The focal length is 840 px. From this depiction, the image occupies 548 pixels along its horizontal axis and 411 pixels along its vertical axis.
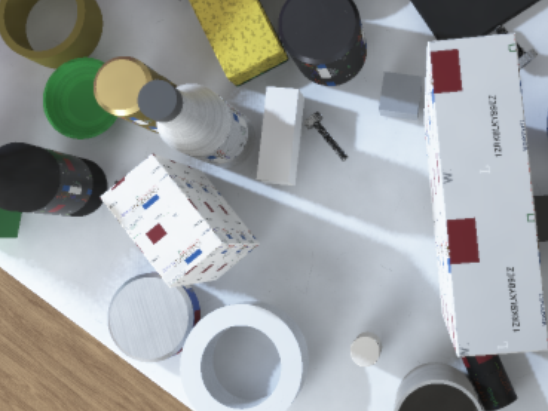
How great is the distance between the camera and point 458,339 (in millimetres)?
498

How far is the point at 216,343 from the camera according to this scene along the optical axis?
2.780ft

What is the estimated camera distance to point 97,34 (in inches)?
34.52

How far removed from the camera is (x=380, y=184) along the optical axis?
830 millimetres

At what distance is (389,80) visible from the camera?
79.6 cm

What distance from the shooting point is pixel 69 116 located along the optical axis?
2.897ft

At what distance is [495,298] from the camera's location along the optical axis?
1.626 feet

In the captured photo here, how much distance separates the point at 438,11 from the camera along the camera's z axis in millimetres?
816
